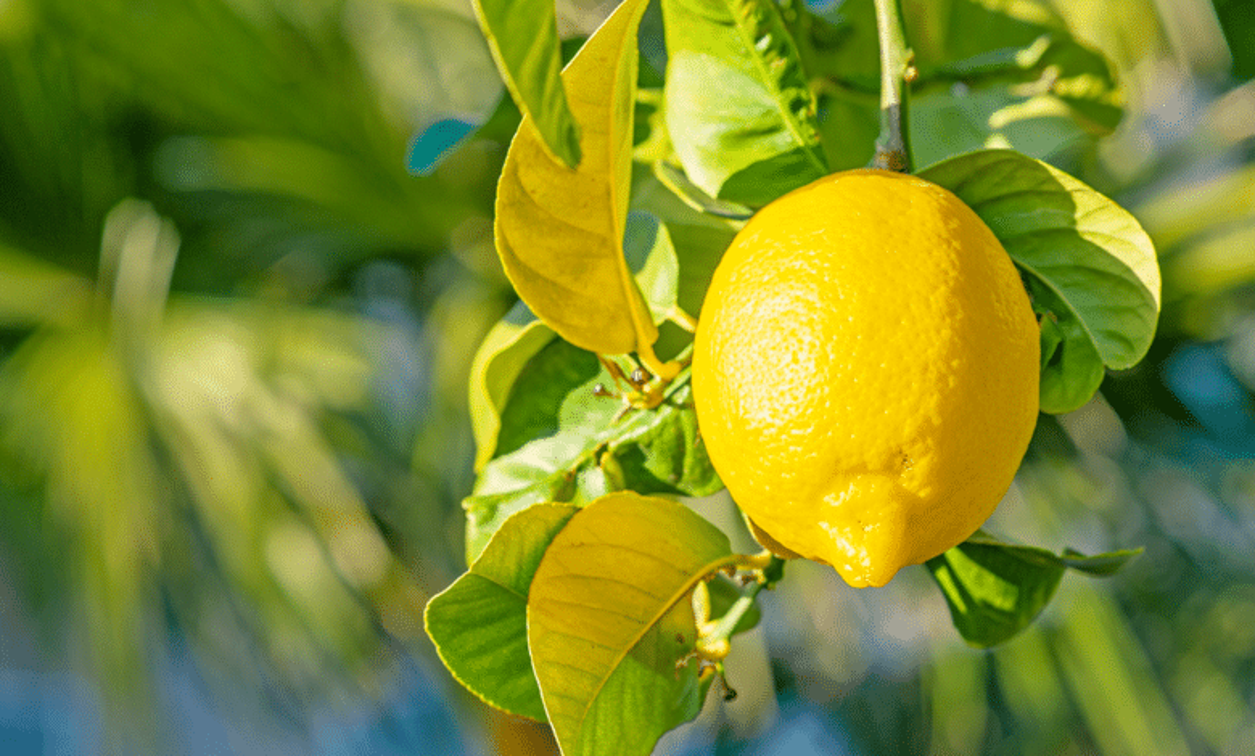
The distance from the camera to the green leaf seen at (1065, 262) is 21 cm.
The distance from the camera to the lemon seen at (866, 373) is 18 cm.
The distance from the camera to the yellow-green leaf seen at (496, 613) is 21 cm.
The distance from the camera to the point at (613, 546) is 20 cm.
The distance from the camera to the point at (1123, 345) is 20 cm.
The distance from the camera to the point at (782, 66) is 22 cm.
